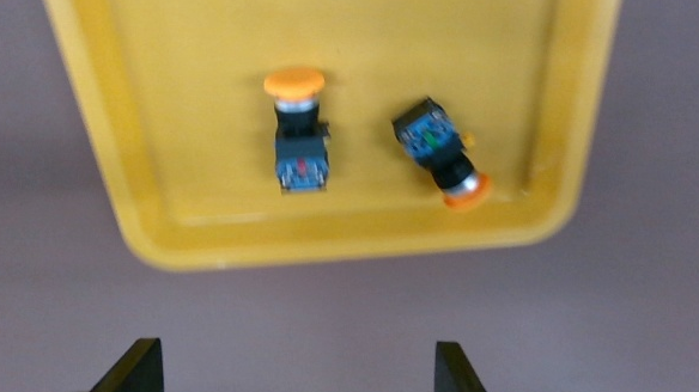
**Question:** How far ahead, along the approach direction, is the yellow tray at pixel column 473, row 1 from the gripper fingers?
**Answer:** Roughly 153 mm.

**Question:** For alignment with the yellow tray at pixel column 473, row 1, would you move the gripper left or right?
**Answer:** The yellow tray at pixel column 473, row 1? right.

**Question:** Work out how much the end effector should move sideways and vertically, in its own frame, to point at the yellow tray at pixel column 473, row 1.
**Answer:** It's 102 mm right and 160 mm up.

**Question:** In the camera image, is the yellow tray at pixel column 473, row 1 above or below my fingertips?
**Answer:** In the camera image, the yellow tray at pixel column 473, row 1 is above the fingertips.

